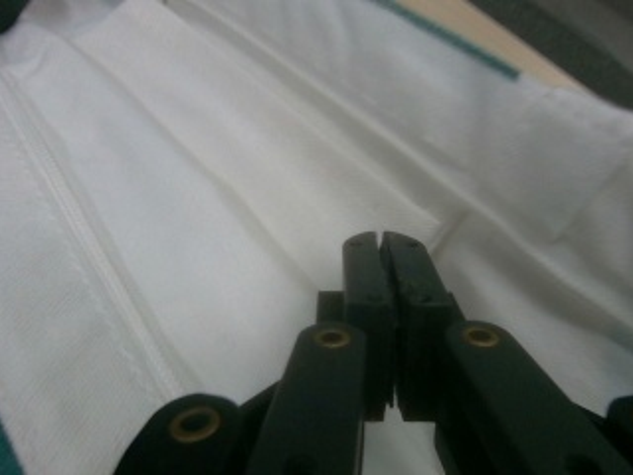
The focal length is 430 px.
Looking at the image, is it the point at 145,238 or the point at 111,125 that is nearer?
the point at 145,238

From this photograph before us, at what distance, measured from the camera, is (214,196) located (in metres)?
0.242

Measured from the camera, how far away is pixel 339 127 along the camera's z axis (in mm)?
253

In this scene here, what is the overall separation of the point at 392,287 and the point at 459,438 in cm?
3.1

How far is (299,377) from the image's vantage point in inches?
2.43

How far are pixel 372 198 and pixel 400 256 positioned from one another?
0.140m

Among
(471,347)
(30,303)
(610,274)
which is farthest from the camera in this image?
(30,303)

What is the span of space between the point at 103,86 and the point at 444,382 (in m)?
0.298

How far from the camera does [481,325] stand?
7.2cm

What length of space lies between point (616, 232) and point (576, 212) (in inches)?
0.73

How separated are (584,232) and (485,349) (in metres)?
0.165

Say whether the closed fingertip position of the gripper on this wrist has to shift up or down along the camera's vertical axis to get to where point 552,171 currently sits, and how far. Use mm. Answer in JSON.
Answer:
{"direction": "up", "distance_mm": 39}

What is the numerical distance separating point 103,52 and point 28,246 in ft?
0.488

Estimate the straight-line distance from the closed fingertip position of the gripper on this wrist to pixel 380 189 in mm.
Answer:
126

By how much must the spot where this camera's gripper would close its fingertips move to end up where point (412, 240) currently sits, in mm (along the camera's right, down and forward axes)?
(9, -6, -7)

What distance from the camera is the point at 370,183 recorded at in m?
0.235

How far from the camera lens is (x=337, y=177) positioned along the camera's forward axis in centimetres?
24.0

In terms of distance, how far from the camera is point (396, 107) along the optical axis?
241 millimetres

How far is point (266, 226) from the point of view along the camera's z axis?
23.1cm

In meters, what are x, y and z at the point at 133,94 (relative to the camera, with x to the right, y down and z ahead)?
(-0.118, -0.093, 0.283)

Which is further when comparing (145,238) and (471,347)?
(145,238)

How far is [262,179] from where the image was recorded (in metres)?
0.245

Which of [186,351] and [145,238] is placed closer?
[186,351]

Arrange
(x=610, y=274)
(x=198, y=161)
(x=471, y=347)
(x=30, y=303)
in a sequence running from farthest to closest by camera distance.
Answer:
(x=198, y=161), (x=30, y=303), (x=610, y=274), (x=471, y=347)

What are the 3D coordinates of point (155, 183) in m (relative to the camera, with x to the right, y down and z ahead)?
(-0.091, -0.031, 0.249)

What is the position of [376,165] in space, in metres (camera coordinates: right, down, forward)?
(0.034, -0.040, 0.239)

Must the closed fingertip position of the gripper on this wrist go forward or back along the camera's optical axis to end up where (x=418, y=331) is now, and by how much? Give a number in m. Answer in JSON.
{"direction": "back", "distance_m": 0.036}
